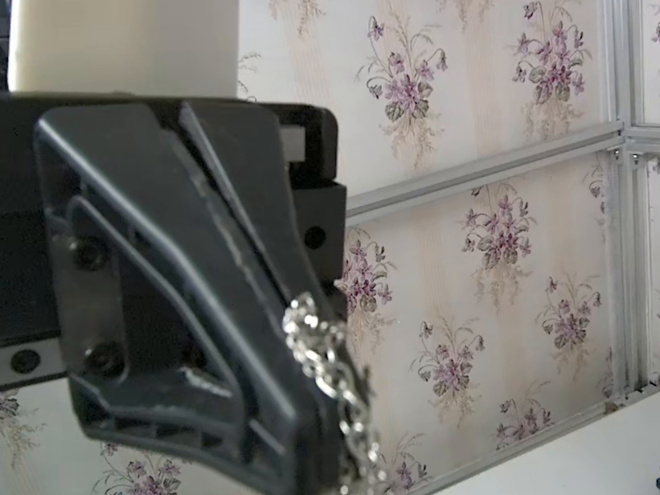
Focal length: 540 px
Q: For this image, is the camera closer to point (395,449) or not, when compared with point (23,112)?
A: No.
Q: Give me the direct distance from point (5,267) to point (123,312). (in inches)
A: 1.1in.
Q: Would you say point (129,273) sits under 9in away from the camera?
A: Yes.
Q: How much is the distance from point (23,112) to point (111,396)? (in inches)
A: 2.1in.
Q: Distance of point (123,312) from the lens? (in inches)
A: 4.5in.
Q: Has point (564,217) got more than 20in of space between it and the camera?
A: Yes.
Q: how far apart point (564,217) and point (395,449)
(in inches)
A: 16.3in.
